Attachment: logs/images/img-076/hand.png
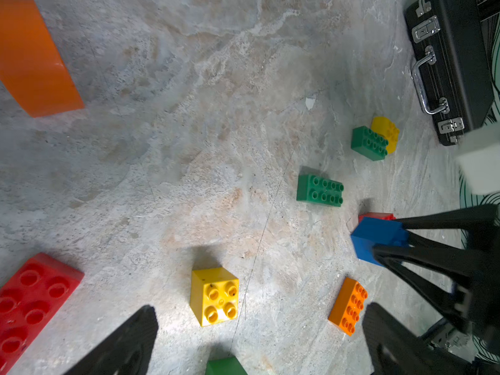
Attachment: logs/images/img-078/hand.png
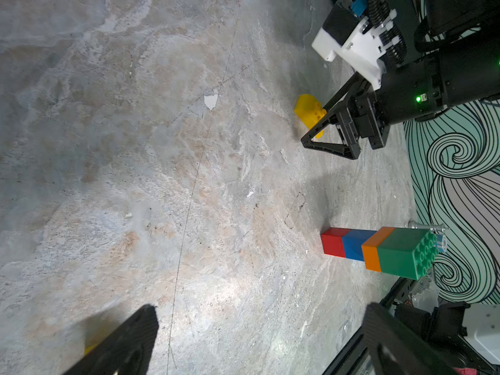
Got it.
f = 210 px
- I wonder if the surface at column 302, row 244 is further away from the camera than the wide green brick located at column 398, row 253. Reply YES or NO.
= YES.
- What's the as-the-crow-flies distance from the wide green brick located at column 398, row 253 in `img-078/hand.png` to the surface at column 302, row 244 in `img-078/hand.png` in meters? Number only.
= 0.123
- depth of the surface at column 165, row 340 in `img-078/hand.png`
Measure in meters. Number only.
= 0.204
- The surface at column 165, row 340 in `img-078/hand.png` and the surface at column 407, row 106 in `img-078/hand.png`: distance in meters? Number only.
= 0.339
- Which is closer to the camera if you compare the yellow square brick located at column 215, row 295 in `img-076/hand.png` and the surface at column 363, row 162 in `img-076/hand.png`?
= yellow square brick located at column 215, row 295 in `img-076/hand.png`
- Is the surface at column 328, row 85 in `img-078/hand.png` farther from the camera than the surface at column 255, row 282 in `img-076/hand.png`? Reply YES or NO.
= YES.
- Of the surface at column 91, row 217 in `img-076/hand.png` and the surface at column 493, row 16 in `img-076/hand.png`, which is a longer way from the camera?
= surface at column 493, row 16 in `img-076/hand.png`
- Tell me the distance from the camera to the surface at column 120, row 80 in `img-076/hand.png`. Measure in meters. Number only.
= 0.182
